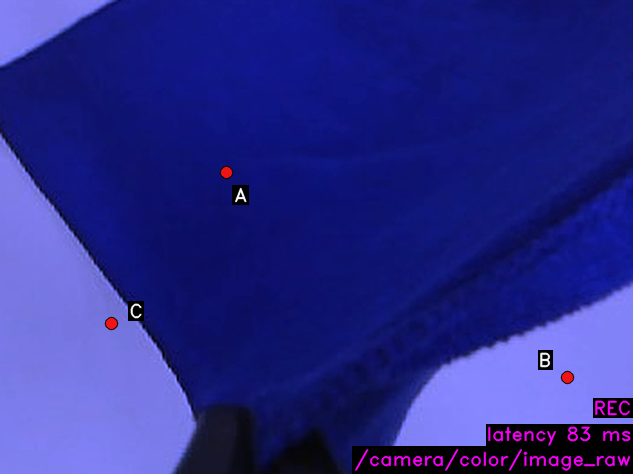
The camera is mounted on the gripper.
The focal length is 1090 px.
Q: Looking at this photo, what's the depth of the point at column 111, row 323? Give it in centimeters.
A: 50.6 centimetres
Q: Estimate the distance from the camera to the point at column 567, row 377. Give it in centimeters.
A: 52.1 centimetres
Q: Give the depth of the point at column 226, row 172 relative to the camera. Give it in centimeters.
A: 52.4 centimetres
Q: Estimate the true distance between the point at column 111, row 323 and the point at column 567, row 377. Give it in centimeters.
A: 21.5 centimetres
